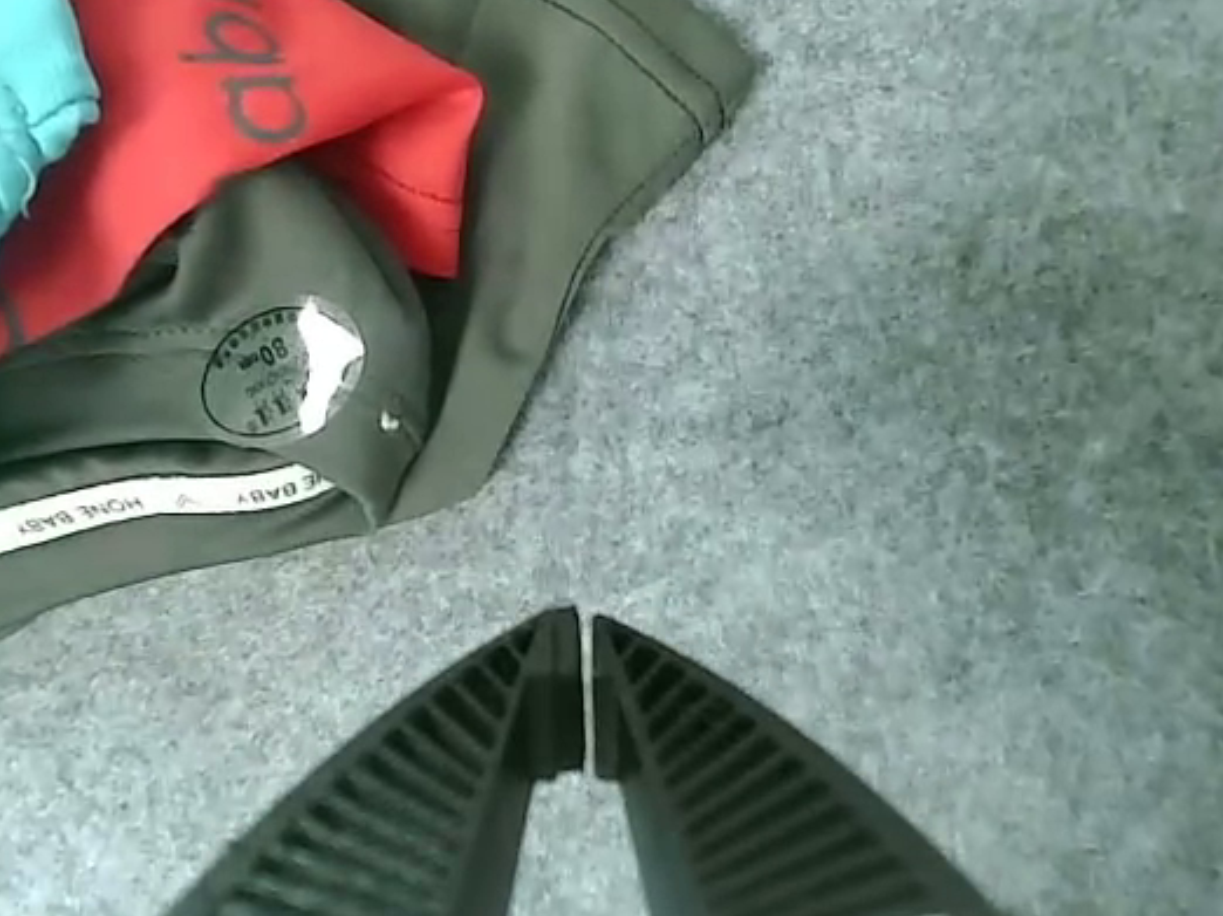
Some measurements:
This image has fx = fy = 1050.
The true width of the round printed label at [279, 376] is 0.030 meters.
A straight line from the red shirt at [233, 64] to the round printed label at [279, 376] would be 0.054 meters long.
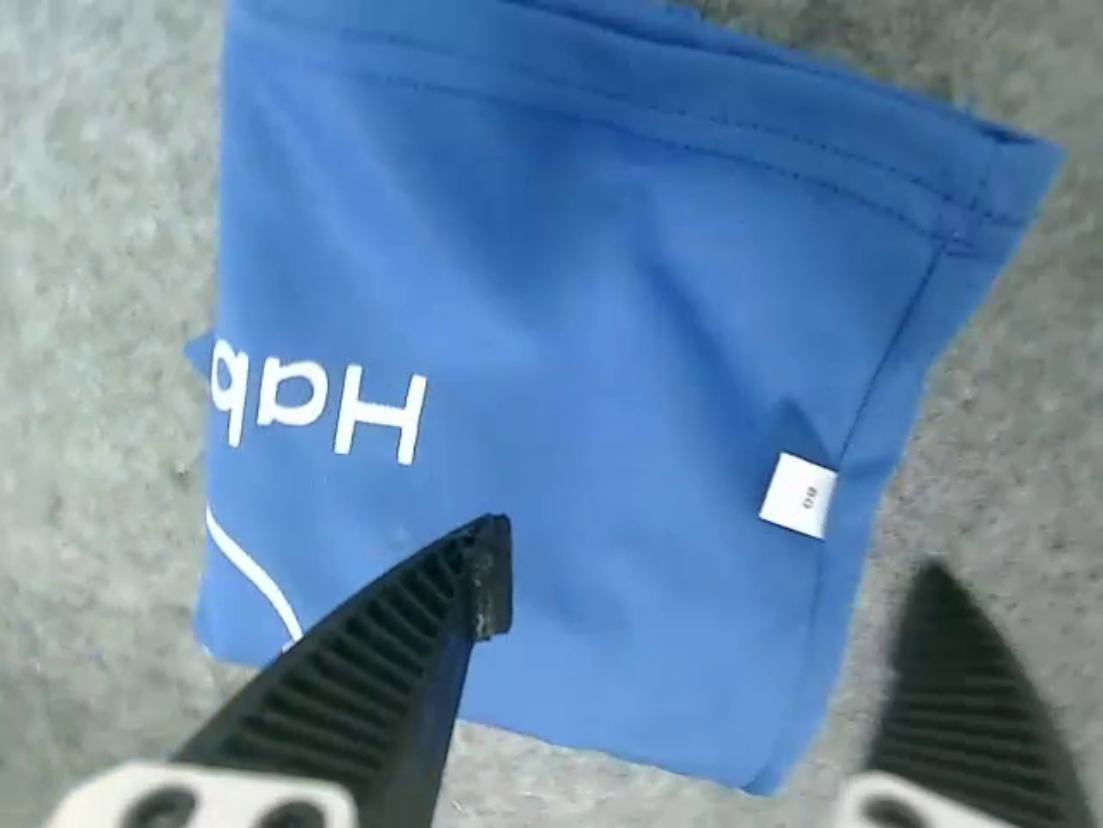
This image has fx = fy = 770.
The true width of the small white tag at [802, 487] is 0.015 meters.
